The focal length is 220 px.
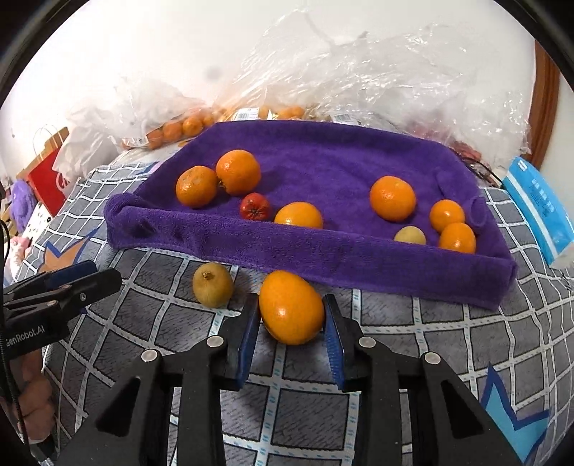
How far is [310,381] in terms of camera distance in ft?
0.34

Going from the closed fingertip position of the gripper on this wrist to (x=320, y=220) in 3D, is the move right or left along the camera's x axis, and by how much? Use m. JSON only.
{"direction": "right", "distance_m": 0.019}

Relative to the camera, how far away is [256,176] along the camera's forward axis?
193 mm

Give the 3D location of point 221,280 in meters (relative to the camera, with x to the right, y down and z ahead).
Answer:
(-0.041, 0.021, 0.124)

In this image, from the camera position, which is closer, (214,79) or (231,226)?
(231,226)

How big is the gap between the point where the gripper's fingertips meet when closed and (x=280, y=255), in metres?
0.03

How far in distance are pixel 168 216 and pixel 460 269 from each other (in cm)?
20.2

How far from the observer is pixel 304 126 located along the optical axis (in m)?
0.26

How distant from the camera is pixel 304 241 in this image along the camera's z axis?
0.413ft

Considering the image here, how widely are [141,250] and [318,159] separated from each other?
21.4cm

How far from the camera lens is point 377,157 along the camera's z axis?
0.25 meters

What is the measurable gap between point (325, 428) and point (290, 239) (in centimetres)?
10.7

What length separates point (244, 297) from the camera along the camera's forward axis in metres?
0.14

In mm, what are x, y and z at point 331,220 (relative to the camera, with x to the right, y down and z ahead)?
(33, -20, 178)

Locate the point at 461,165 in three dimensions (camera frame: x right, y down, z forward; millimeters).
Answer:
(208, -96, 198)

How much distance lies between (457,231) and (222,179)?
19.8 centimetres

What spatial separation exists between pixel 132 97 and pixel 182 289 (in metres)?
0.32

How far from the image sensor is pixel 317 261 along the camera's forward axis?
130 mm

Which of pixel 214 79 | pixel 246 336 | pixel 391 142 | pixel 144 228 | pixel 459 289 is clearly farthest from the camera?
pixel 214 79

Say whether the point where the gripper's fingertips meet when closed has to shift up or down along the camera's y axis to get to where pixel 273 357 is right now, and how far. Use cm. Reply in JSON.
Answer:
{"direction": "down", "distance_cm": 2.6}

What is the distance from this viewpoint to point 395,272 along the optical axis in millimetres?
124

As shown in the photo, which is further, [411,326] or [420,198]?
[420,198]

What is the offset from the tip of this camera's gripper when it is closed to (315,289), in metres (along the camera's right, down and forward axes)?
(0.014, -0.008, 0.010)

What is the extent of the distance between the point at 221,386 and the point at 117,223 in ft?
0.55

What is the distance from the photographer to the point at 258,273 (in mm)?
148

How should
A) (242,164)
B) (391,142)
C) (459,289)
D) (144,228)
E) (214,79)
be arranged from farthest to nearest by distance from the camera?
(214,79) → (391,142) → (242,164) → (144,228) → (459,289)

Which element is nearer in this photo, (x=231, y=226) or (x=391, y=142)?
(x=231, y=226)
